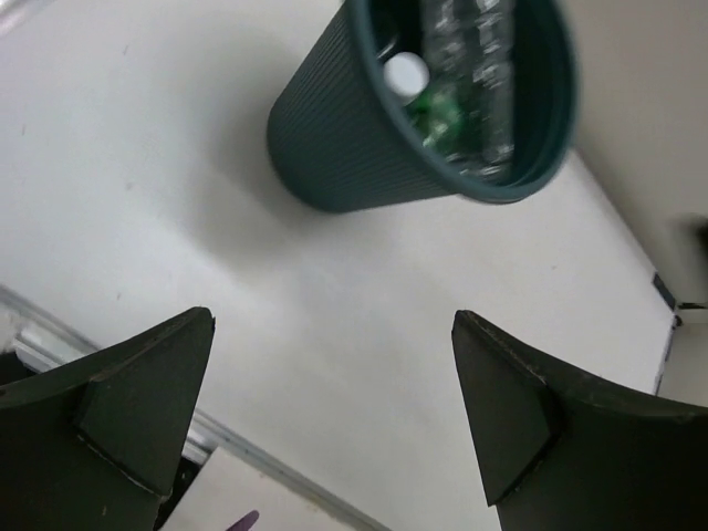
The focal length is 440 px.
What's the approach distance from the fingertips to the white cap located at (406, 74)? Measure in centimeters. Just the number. 21.2
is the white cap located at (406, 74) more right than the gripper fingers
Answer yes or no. Yes
